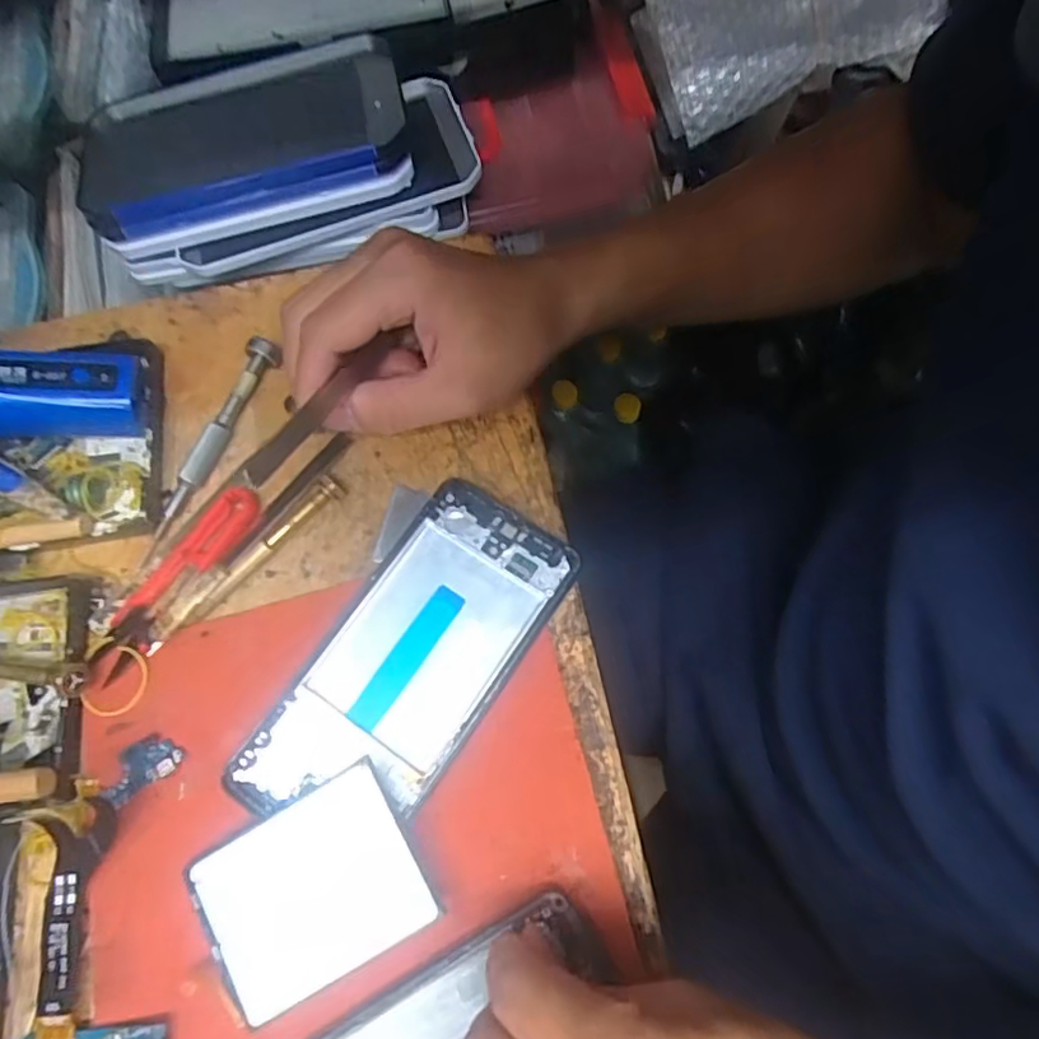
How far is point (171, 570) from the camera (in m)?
0.318
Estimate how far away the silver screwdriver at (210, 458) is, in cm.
33.9
